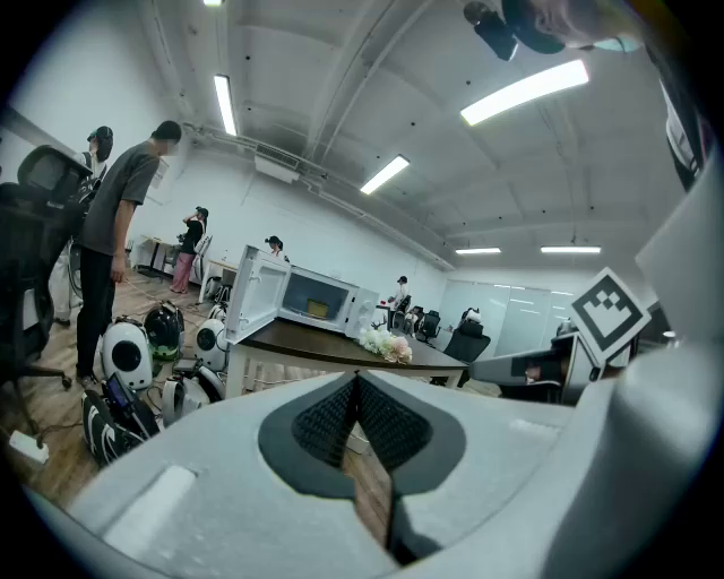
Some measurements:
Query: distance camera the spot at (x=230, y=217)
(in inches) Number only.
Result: 122.2
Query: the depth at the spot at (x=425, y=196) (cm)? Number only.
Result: 381.0
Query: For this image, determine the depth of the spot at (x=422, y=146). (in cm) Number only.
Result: 248.7
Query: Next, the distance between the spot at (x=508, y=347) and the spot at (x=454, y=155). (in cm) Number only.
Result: 456.8
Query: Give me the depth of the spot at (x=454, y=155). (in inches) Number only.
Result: 95.6
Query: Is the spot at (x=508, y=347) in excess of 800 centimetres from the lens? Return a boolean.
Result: false
